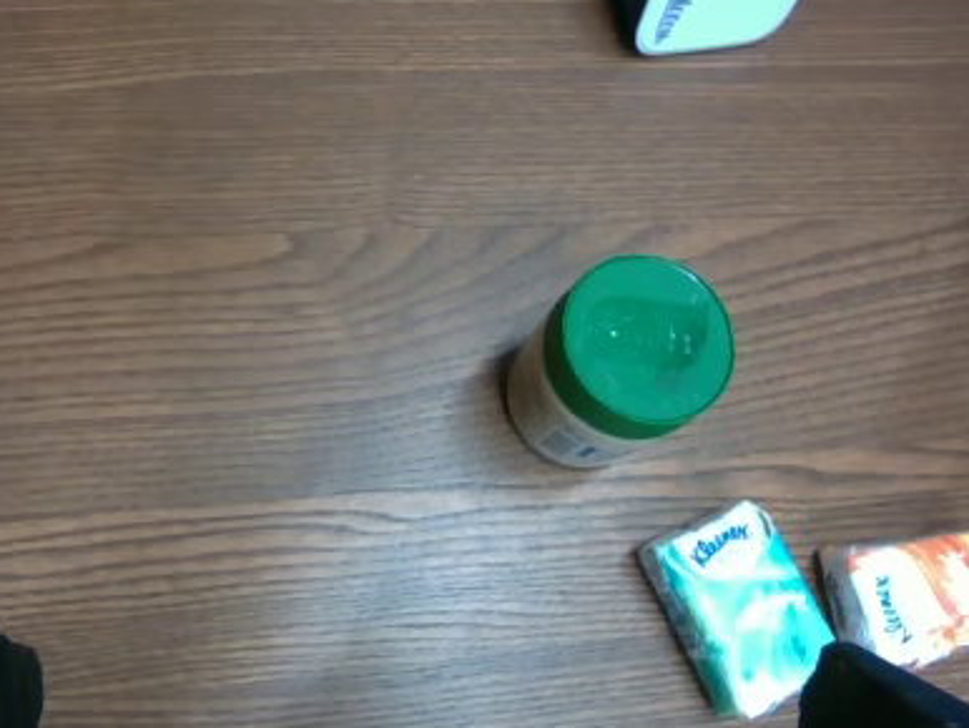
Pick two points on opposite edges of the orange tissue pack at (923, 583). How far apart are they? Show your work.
Physical size ≈ 4.8 cm
Edge pixels: (918, 541), (934, 661)
Size in pixels = √((934 − 918)² + (661 − 541)²) = 121 px
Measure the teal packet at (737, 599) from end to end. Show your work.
Physical size ≈ 7.4 cm
Edge pixels: (700, 525), (787, 698)
Size in pixels = √((787 − 700)² + (698 − 525)²) = 194 px
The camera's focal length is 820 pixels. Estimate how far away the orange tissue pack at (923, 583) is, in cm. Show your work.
Depth = focal length × physical size / size in pixels = 820 × 4.8 / 121 = 32.5 cm
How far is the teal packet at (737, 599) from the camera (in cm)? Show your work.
Depth = focal length × physical size / size in pixels = 820 × 7.4 / 194 = 31.3 cm
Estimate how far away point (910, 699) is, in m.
0.078
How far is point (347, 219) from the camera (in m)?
0.383
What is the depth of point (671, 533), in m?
0.338
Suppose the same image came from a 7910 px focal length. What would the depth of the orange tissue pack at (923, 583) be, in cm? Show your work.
Depth = focal length × physical size / size in pixels = 7910 × 4.8 / 121 = 313.8 cm
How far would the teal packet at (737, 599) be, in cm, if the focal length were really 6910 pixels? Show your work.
Depth = focal length × physical size / size in pixels = 6910 × 7.4 / 194 = 263.6 cm
